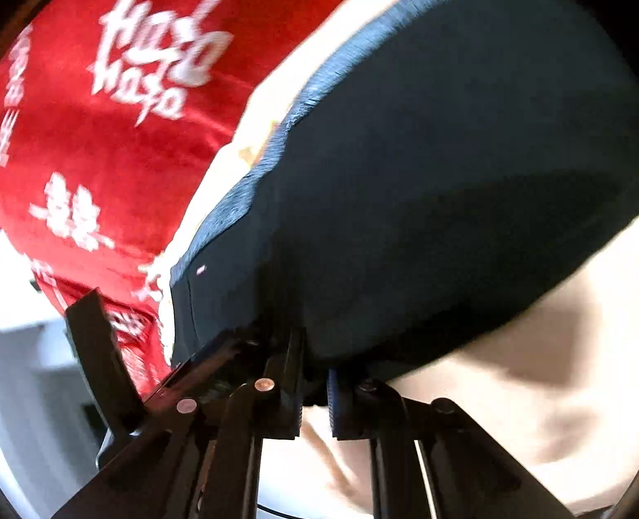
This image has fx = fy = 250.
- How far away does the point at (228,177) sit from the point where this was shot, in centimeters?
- I'd estimate 29.3 cm.
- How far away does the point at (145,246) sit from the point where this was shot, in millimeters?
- Roughly 420 mm from the viewpoint.
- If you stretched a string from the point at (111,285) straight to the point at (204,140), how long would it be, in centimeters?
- ~58.9 cm
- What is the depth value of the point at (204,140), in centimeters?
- It's 26.9 cm away.
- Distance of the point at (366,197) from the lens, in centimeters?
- It's 14.7 cm away.
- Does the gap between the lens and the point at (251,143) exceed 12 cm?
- Yes
